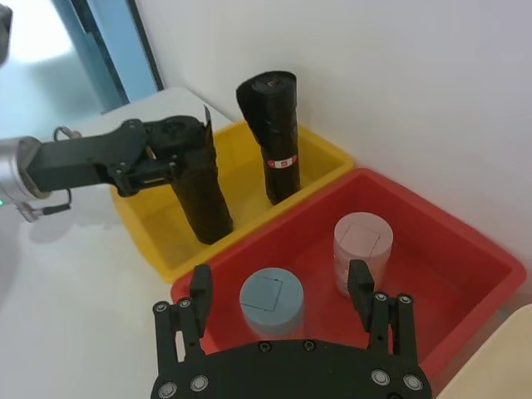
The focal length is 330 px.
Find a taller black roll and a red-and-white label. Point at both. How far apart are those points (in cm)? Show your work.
Taller black roll: at (267, 97), depth ~ 31.0 cm
Red-and-white label: at (283, 164), depth ~ 37.0 cm
Gap across the image ~ 6.0 cm
Depth gap = 37.0 - 31.0 = 6.0 cm
Distance = sqrt(gap across the image**2 + depth gap**2) = sqrt(6.0**2 + 6.0**2) = 8.5 cm
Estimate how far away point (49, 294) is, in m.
0.379
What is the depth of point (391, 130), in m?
0.315
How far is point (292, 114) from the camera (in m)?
0.330
